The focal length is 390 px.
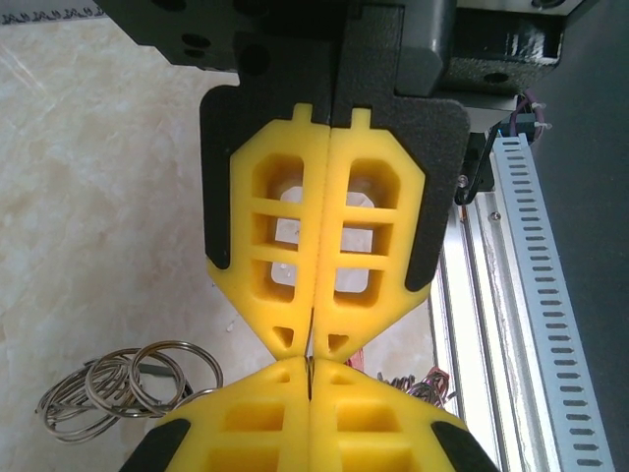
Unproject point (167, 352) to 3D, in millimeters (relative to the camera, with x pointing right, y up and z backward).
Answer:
(-138, -112, -380)

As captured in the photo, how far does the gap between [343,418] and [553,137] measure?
0.478 metres

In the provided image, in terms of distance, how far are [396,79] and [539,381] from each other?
35.9 centimetres

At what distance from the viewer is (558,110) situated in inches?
17.65

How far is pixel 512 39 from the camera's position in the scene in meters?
0.085

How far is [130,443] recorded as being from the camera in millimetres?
350

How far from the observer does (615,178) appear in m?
0.407

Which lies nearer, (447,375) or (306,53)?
(306,53)

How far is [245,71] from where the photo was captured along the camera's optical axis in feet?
0.255

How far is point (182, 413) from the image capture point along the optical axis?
67mm

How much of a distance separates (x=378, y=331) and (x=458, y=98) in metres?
0.070

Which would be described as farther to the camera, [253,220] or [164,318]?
[164,318]

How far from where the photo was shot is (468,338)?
35.8 cm

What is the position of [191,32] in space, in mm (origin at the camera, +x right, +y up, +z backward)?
(-26, 46, -85)

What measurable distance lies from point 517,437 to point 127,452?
0.343 meters

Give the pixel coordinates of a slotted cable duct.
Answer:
(550,325)

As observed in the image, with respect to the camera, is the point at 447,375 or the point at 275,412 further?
the point at 447,375

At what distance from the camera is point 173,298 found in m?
0.403
